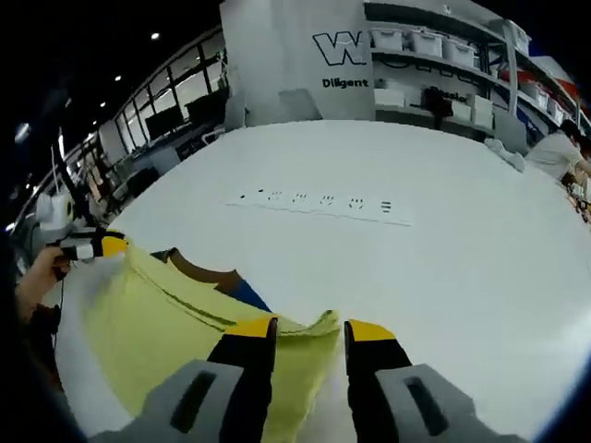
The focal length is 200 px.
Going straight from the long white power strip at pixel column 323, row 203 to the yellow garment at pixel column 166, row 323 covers 9.9 in.
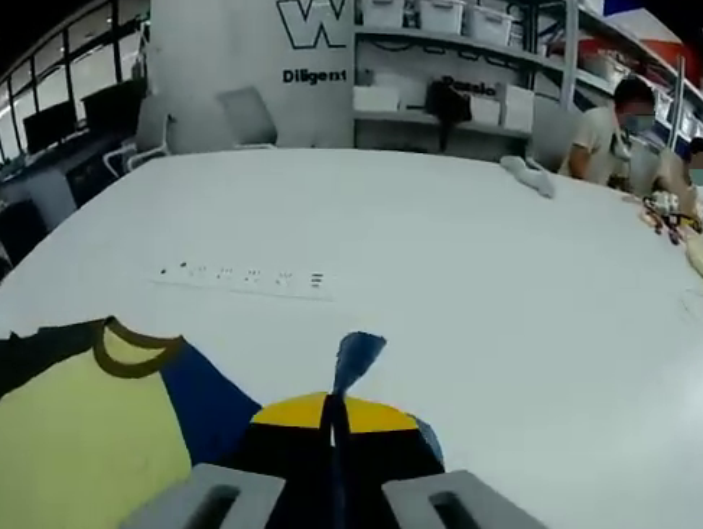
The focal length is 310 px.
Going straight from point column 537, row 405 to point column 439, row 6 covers 78.6 in.
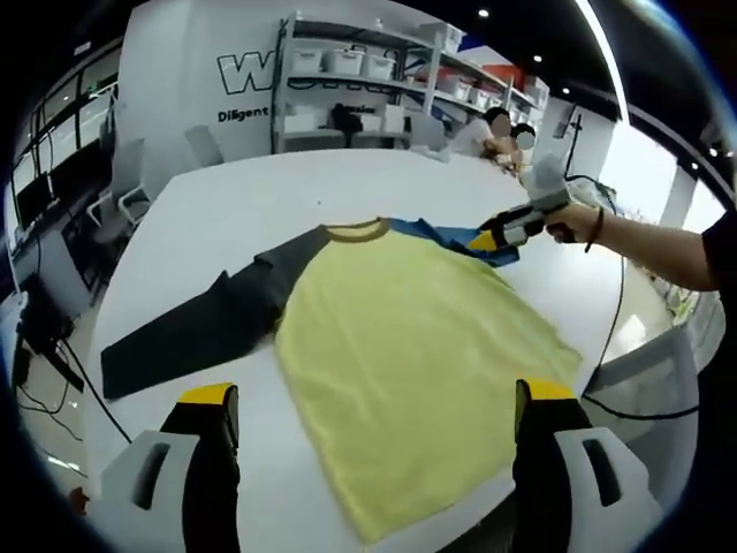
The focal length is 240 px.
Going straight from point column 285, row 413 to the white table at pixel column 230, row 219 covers 16.2 in.
